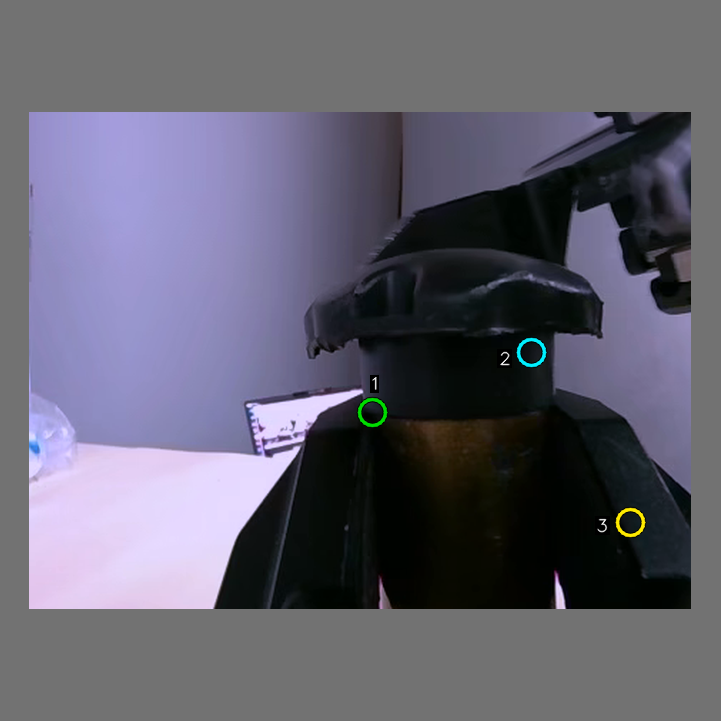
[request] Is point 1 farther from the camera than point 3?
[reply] yep
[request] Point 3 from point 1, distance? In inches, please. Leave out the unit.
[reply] 1.4
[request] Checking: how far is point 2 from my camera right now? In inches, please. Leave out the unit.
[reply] 2.9
